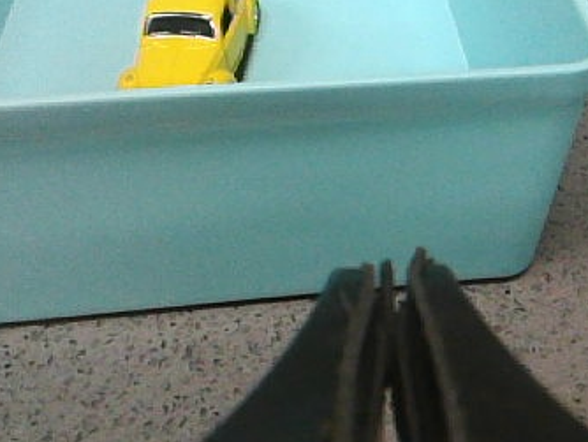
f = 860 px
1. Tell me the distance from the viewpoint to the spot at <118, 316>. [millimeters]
311 millimeters from the camera.
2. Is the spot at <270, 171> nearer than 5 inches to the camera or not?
No.
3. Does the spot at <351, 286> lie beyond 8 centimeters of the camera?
Yes.
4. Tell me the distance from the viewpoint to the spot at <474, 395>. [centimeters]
The depth is 8.4 centimeters.
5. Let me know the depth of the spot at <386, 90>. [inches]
Roughly 9.1 inches.
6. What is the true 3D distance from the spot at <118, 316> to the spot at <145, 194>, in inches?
Around 2.6 inches, point to point.
